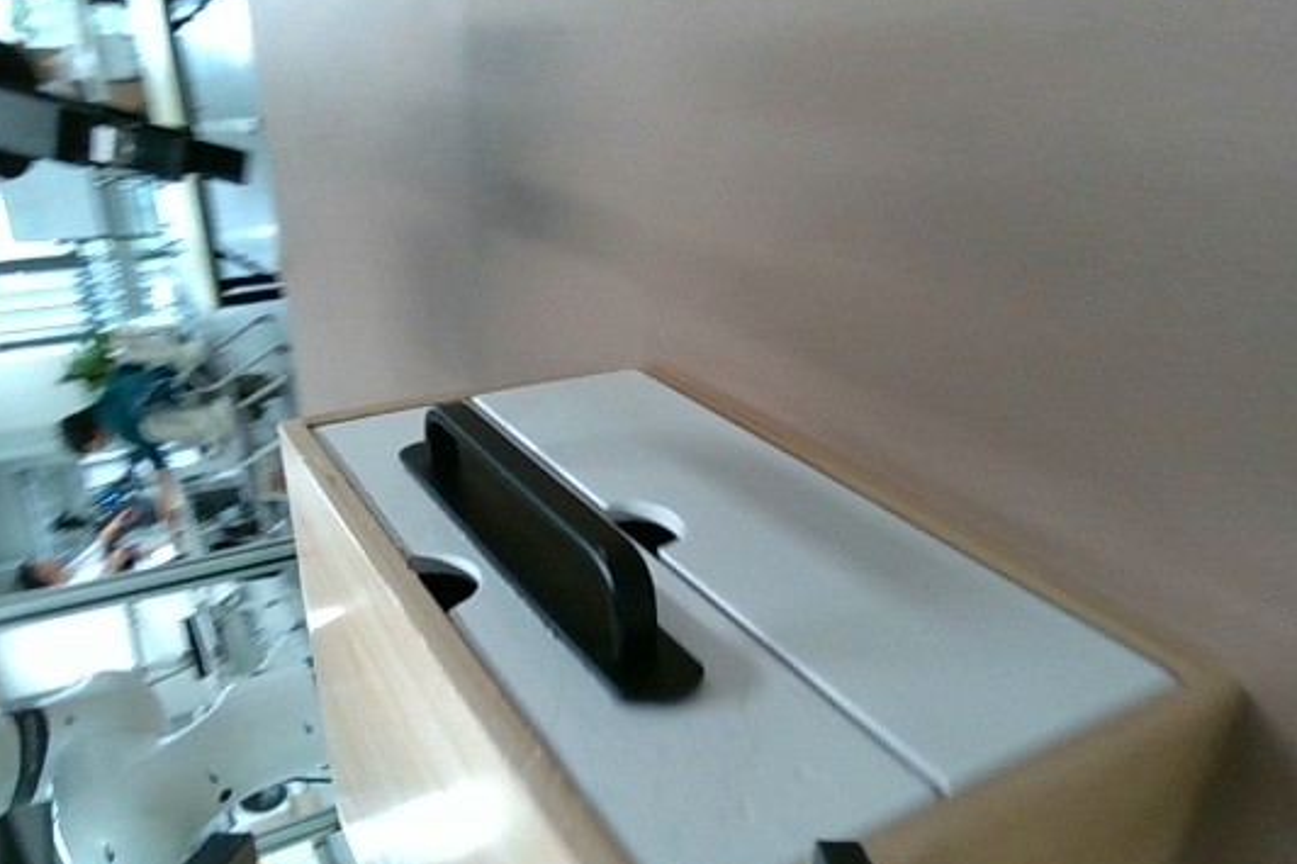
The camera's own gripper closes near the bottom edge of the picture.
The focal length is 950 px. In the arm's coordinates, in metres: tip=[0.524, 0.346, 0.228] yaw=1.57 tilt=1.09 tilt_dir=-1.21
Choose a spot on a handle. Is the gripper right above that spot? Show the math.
Handle: at (538, 548)
Where the gripper would land: (1259, 549)
Error right in the picture ~ -0.149 m
Error up in the picture ~ -0.023 m
Picture right, in the arm's axes = (cos(yaw), sin(yaw)) = (cos(1.57), sin(1.57)) = (0.001, 1.000)
Picture up, in the arm's axes = (-sin(yaw), cos(yaw)) = (-1.000, 0.001)
Move = error right * picture right + error up * picture up = -0.149 * (0.001, 1.000) + (-0.023) * (-1.000, 0.001) = (0.023, -0.149) m
New position = tip + move = (0.524, 0.346) + (0.023, -0.149) = (0.547, 0.197) m
Distance to move = sqrt(0.023**2 + (-0.149)**2) = 0.151 m
Lined up (within 0.02 m)? 0.151 >= 0.02, so no
